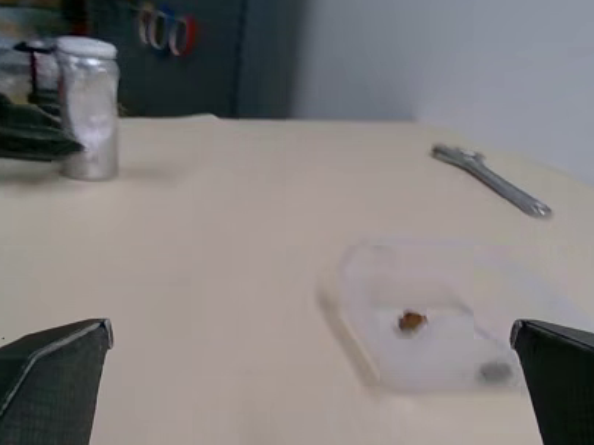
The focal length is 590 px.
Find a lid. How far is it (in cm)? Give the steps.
Position in the image: (69, 44)
Endpoints: (58, 44), (116, 50)
Span in pixels = sqrt((116 - 58)**2 + (50 - 44)**2) = 58 px
Physical span ~ 4.3 cm
Distance from the camera = focal length * physical span / span in pixels = 590 * 4.3 / 58 = 43.7 cm
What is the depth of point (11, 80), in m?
0.473
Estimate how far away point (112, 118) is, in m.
0.482
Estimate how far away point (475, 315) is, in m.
0.363
